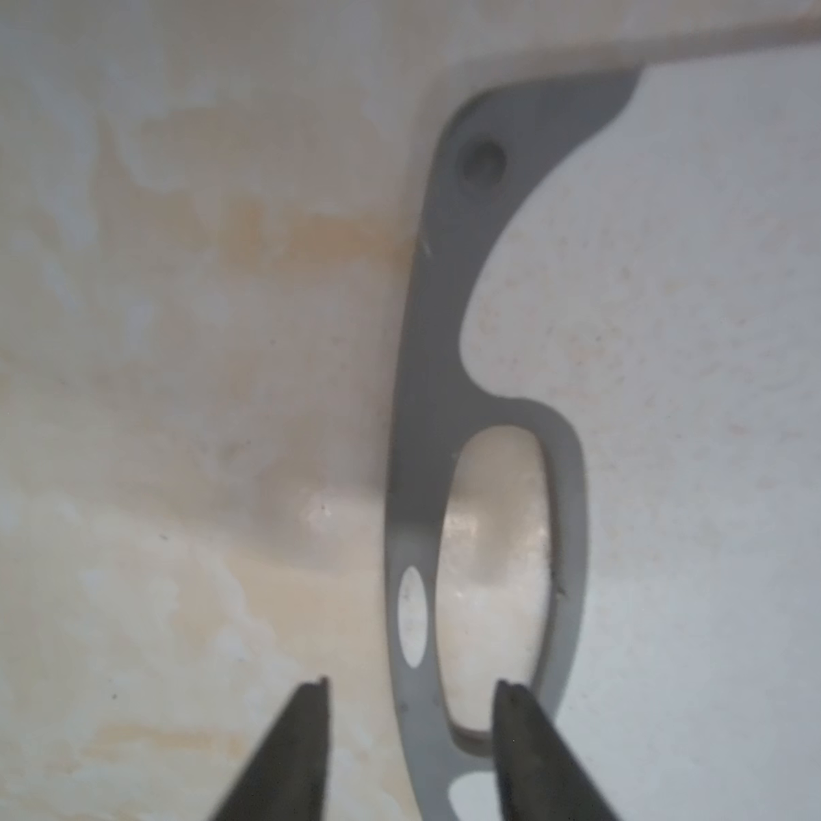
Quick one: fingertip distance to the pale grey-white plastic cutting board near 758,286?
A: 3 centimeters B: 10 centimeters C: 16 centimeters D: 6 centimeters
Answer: B
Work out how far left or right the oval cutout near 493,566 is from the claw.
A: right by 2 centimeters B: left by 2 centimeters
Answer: A
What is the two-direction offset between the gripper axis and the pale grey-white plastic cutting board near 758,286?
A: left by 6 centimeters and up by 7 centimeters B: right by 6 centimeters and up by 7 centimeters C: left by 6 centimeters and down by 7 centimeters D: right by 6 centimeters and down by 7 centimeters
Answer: B
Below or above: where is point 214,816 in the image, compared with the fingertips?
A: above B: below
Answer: B
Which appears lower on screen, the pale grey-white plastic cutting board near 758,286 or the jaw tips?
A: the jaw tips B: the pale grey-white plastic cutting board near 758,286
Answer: A
